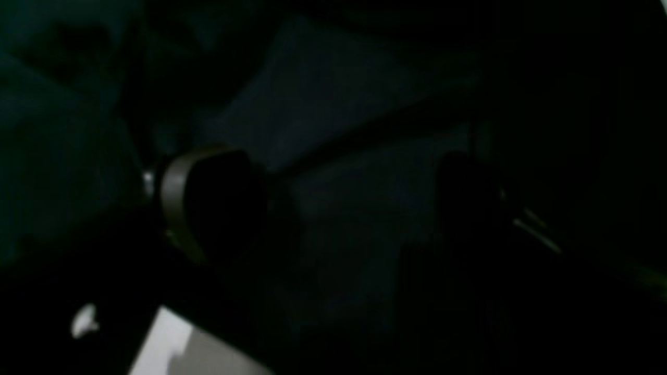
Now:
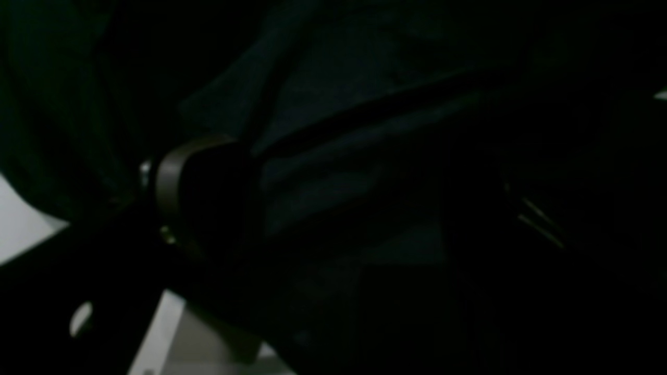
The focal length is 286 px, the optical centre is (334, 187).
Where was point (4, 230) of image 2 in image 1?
out of view
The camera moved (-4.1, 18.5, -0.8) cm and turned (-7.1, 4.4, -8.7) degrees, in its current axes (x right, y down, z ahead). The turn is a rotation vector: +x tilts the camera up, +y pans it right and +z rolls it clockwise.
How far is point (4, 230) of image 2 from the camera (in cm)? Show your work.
In image 1: out of view, so can't triangulate
Depth by eye ≈ 13.1 cm
